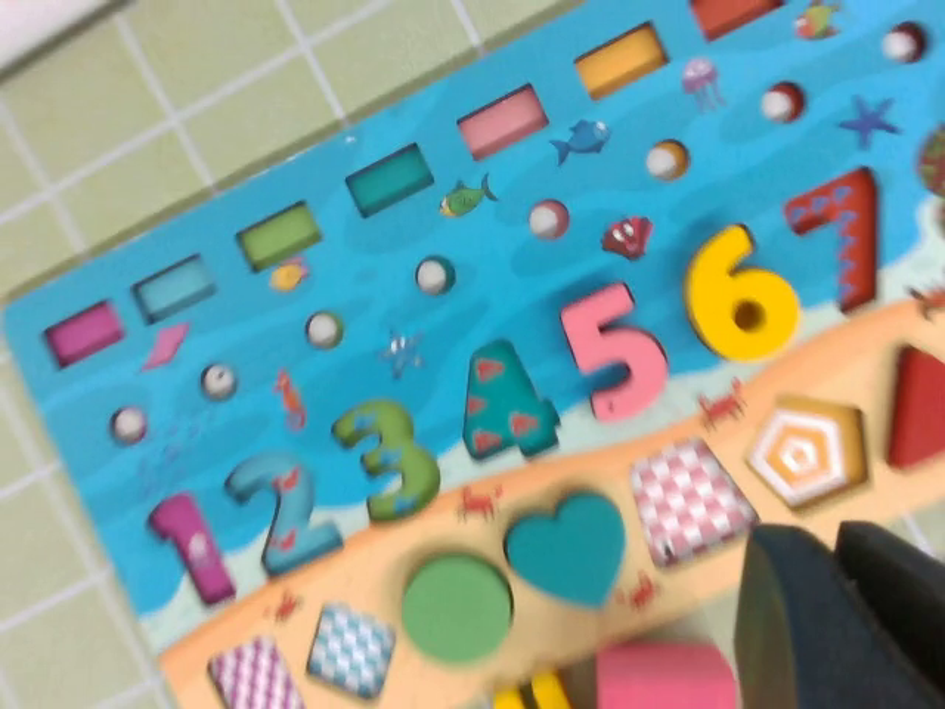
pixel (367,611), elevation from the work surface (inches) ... 0.0
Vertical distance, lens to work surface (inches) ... 10.9
